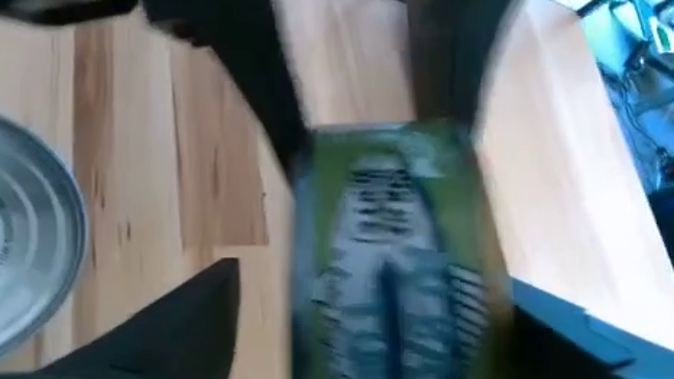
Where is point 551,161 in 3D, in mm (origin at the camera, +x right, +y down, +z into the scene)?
(143, -19, 324)

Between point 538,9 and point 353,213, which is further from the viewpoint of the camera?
point 538,9

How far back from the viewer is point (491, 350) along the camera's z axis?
3.01 inches

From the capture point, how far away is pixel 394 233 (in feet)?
0.26

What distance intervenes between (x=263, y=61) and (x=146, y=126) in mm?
126

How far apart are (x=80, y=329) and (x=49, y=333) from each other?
10 mm

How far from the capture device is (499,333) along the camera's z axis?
0.08m

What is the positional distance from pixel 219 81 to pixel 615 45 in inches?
135.79

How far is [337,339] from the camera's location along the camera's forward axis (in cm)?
7.7

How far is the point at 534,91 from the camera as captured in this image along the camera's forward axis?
13.51 inches

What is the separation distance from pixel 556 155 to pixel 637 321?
12.0 centimetres

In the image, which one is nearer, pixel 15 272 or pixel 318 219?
pixel 318 219

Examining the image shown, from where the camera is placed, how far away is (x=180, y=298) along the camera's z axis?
80 millimetres

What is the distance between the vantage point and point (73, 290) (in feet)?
0.57

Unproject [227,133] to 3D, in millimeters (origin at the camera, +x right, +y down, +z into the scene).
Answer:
(-56, -28, 237)

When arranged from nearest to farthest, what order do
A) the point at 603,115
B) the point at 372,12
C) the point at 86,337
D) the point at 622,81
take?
1. the point at 86,337
2. the point at 372,12
3. the point at 603,115
4. the point at 622,81

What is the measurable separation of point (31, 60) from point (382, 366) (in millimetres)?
200

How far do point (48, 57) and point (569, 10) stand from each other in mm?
417

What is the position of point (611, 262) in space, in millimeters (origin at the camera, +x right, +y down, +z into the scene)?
(182, 49, 322)

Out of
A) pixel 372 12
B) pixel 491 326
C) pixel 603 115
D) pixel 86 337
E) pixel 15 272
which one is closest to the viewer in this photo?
pixel 491 326

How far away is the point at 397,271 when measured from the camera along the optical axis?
7.7 cm

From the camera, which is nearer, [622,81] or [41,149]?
[41,149]

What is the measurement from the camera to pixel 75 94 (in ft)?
0.65
